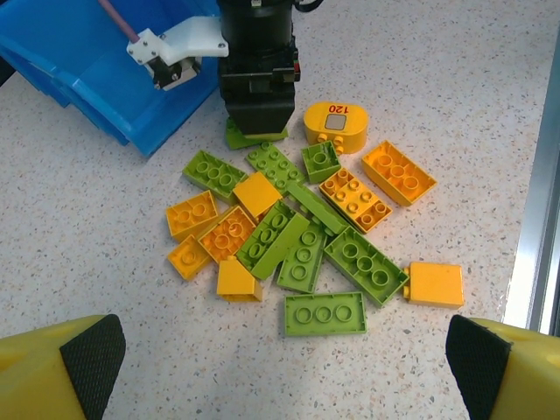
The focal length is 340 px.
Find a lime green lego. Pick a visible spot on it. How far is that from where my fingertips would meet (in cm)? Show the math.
Where the fingertips would meet: at (284, 334), depth: about 9.3 cm
Lime green lego: at (206, 171), depth: about 34.4 cm
Ahead = object depth - fingertip depth = 34.4 - 9.3 = 25.1 cm
Right of the fingertips: about -7.5 cm
Down from the fingertips: about -7.3 cm
Total distance = sqrt(ahead^2 + right^2 + down^2) = sqrt(25.1^2 + (-7.5)^2 + (-7.3)^2) = 27.2 cm
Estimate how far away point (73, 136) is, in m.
0.434
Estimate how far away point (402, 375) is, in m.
0.253
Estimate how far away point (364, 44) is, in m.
0.416
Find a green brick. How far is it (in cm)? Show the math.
Position in the image: (329, 314)
Edges: (285, 316), (364, 312)
Size in the image = sqrt((364 - 285)^2 + (316 - 312)^2) = 79 px
True size: about 6.3 cm
Distance from the camera = focal length * true size / size in the image = 340 * 6.3 / 79 = 27.1 cm
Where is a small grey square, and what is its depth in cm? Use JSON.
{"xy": [335, 122], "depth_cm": 33.0}
